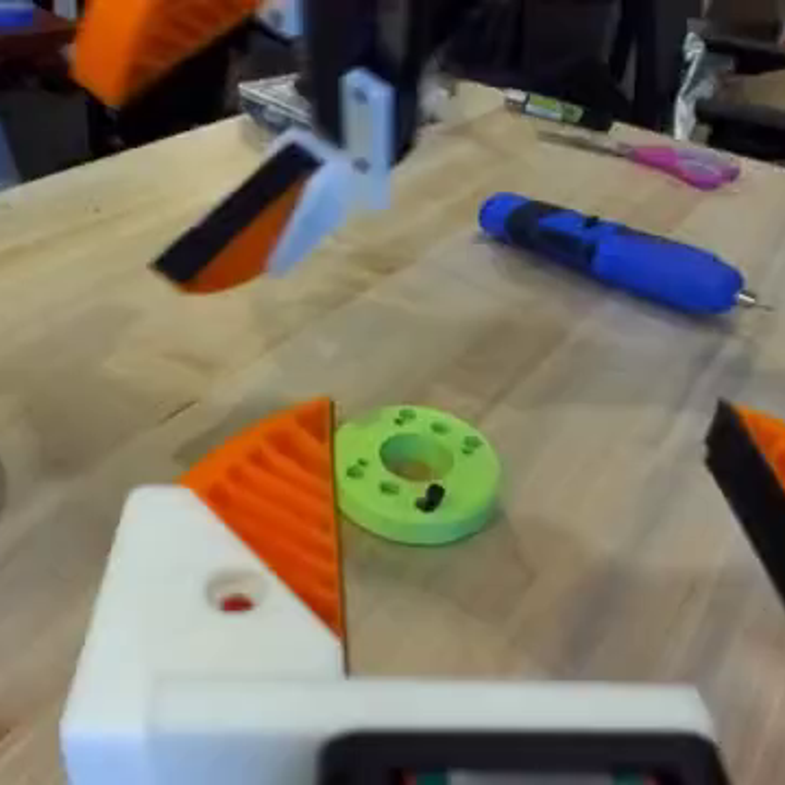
### Teleop here, how wide is the screwdriver so I can set the jaws? Give it in cm.
4 cm

### Compute the real length of the screwdriver. Give it in cm.
22 cm

